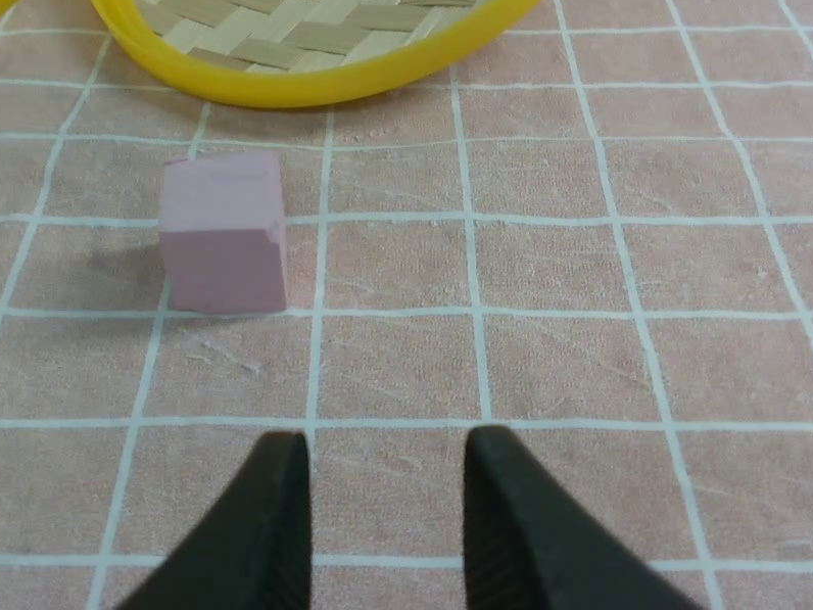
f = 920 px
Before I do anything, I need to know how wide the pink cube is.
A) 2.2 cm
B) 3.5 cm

B

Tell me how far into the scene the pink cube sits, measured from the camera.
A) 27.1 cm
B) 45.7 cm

A

